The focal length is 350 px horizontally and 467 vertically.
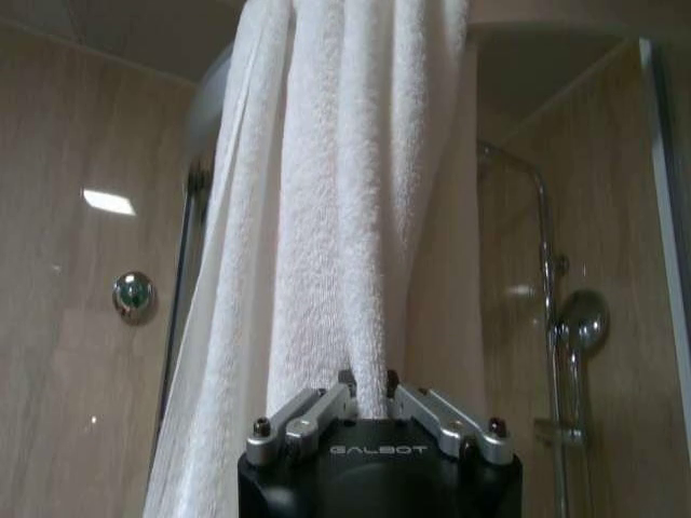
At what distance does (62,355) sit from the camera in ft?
2.676

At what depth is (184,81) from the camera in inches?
38.82

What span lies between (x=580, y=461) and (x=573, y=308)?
0.752ft

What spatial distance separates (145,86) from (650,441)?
1.289 metres

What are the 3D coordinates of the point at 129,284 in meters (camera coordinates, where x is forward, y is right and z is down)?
(0.866, -0.546, 0.043)

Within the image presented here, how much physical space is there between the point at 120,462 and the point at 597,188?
114.6 centimetres

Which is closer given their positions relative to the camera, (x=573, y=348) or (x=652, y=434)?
(x=652, y=434)

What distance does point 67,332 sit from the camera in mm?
824

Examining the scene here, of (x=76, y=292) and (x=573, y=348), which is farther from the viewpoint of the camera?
(x=76, y=292)

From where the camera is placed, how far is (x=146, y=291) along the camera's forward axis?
87.4 centimetres

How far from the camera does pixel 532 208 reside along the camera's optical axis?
2.801 ft

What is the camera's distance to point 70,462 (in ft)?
2.585

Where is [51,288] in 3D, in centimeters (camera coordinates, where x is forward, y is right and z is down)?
(83.0, -70.7, 5.0)

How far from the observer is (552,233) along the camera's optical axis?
80.8 cm

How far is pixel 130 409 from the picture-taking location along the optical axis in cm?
83.4

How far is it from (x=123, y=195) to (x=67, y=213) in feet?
0.412
